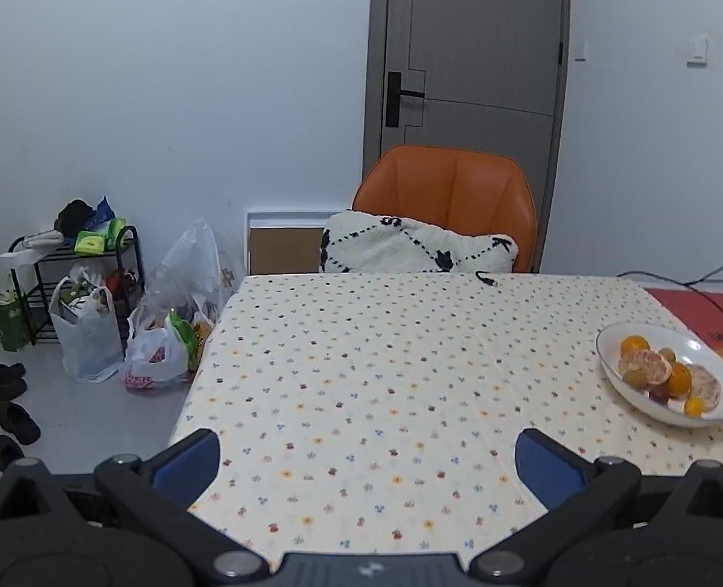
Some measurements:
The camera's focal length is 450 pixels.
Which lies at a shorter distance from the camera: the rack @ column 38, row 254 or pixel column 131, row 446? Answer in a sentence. Pixel column 131, row 446 is in front.
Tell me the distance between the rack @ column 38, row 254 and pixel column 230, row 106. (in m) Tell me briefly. 1.04 metres
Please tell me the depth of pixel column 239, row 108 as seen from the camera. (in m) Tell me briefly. Close to 1.67 metres.
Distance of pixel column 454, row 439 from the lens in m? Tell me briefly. Depth: 0.38 metres.
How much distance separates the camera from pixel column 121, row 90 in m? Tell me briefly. 1.56 metres, roughly.
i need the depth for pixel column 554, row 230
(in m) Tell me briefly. Roughly 1.90 metres from the viewpoint.
